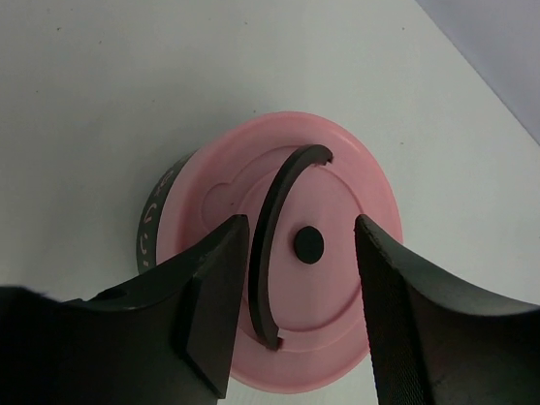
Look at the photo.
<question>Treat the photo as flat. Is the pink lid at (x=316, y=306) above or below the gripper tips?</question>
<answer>below</answer>
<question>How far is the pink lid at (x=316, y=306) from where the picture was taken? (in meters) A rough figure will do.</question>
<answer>0.17</answer>
